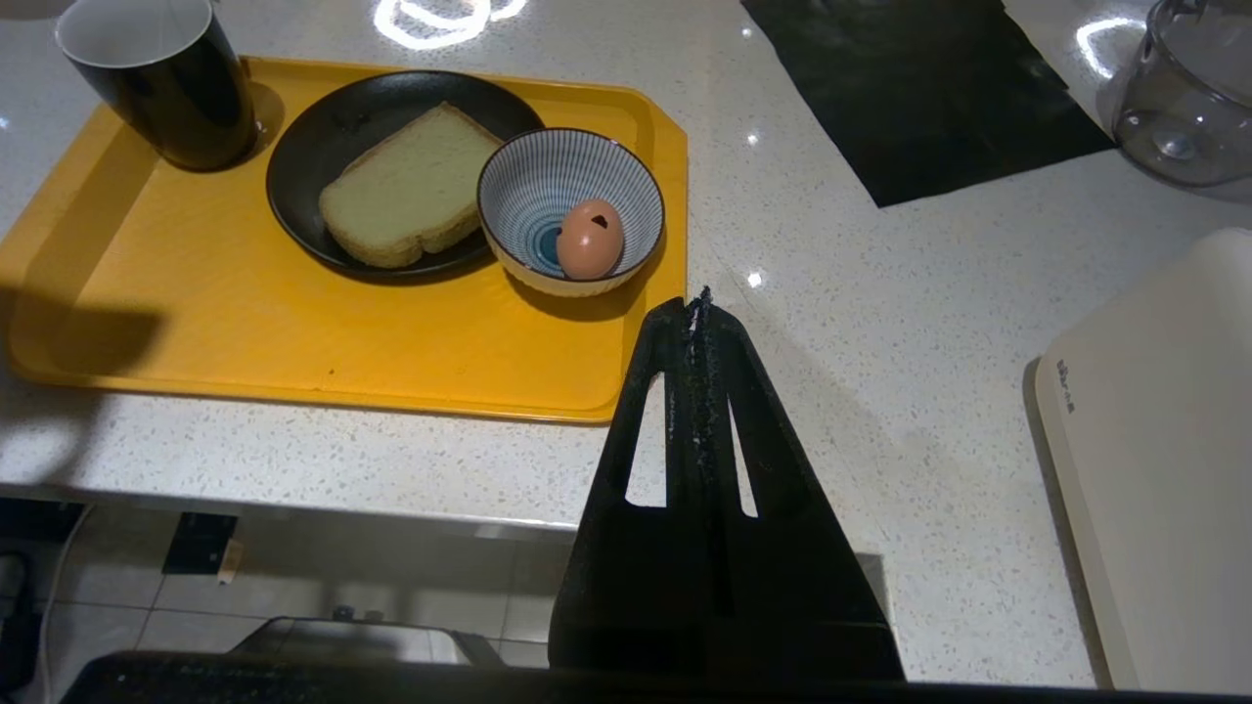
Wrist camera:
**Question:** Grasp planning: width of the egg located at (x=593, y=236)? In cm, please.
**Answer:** 4.1 cm

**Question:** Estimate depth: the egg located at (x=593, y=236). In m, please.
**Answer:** 0.384 m

